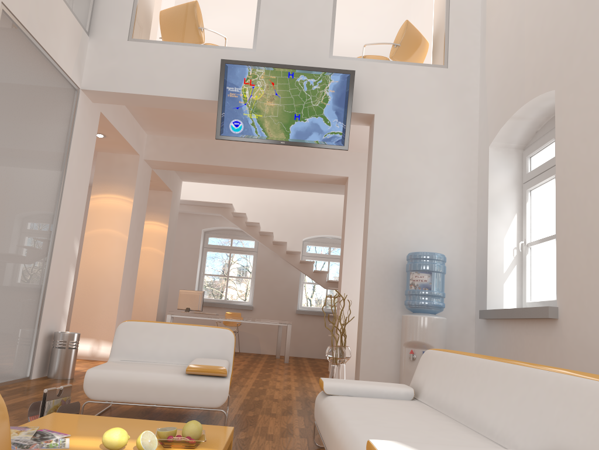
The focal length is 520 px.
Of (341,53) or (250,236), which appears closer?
(341,53)

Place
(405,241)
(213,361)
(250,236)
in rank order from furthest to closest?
(250,236), (405,241), (213,361)

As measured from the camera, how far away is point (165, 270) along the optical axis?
32.5 ft

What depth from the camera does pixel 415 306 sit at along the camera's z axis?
480 cm

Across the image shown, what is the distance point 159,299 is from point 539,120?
722 cm

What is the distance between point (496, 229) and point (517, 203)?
343 millimetres

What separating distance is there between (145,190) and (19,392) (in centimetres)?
440

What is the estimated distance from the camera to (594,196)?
327 cm

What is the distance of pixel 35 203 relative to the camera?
15.8ft

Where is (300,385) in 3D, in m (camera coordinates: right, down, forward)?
(0.02, 1.94, 6.30)

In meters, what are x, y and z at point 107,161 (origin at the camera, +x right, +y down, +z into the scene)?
(-2.86, -0.94, 7.71)

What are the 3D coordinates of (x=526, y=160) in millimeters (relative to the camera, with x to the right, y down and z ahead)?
(2213, -631, 5064)

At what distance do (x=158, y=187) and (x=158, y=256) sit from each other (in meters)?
1.28

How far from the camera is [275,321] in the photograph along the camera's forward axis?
9460 mm

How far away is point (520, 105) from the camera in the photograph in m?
4.51

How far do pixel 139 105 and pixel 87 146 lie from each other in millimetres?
748

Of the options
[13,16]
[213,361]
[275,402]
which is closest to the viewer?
[213,361]

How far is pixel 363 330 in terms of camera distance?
5139 millimetres

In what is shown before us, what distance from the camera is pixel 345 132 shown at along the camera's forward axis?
17.7 ft

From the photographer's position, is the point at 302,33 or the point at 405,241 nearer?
the point at 405,241

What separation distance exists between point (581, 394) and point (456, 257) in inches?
149

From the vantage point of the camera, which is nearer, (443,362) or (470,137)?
(443,362)

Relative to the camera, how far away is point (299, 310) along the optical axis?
11.4 m
